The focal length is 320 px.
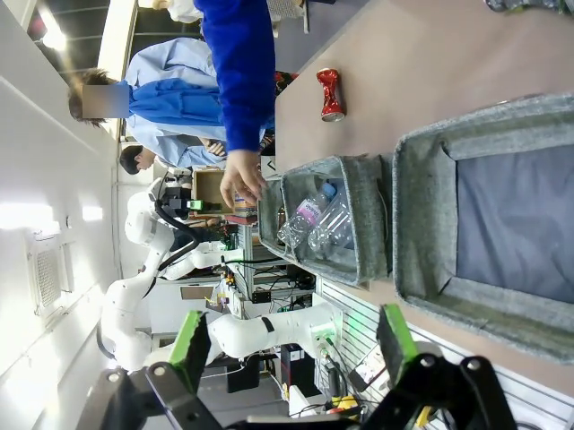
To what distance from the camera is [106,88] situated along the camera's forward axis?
3.520ft

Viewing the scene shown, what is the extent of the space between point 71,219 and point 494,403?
3.983 m

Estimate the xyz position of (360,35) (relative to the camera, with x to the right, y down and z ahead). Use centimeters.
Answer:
(15.4, -38.9, 59.0)

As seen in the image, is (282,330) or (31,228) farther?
(31,228)

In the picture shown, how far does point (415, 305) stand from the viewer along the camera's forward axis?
1.263 feet

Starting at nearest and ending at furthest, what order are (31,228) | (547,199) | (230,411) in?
(547,199)
(31,228)
(230,411)

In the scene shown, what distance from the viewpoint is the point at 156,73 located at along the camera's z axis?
3.667 feet

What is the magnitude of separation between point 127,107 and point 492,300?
1.339 meters

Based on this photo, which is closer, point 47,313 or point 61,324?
point 47,313

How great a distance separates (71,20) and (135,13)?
3.282ft

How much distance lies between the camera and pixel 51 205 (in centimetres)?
264.5

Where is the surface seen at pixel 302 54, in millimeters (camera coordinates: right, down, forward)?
(146, -1614, 2852)

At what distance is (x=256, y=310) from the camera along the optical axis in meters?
2.532

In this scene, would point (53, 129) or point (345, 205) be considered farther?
point (53, 129)

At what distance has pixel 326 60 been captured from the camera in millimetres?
752

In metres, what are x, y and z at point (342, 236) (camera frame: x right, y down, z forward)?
(0.123, 0.034, 0.720)

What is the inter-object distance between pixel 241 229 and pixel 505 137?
7.881 feet

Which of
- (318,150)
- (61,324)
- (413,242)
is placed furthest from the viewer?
(61,324)

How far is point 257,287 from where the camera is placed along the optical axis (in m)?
2.670

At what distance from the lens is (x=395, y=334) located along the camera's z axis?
0.111m

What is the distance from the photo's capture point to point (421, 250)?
0.425 metres

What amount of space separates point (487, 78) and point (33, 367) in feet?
9.765

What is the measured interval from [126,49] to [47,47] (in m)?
1.186
